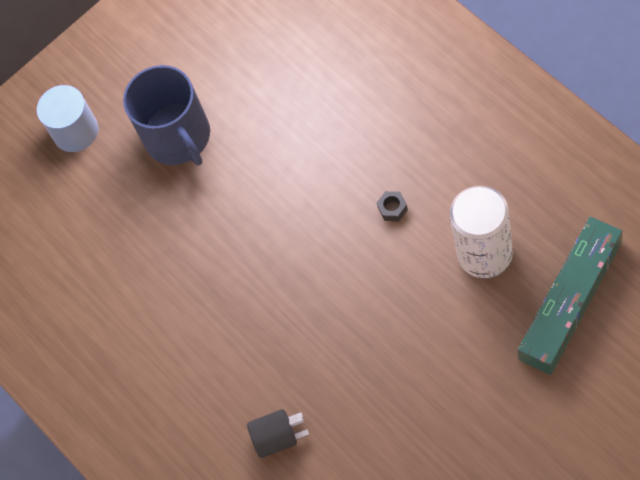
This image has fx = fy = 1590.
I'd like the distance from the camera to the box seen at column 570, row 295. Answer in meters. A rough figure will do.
Close to 1.8 metres.

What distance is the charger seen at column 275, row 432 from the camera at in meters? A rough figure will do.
1.8 metres from the camera.

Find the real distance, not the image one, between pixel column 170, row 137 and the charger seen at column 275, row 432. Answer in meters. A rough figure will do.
About 0.4 metres apart.

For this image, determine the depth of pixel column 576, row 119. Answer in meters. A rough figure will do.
I'd estimate 1.9 metres.

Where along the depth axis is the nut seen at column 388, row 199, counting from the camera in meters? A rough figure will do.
About 1.9 metres.

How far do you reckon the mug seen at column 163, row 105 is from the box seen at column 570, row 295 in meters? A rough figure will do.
About 0.6 metres.

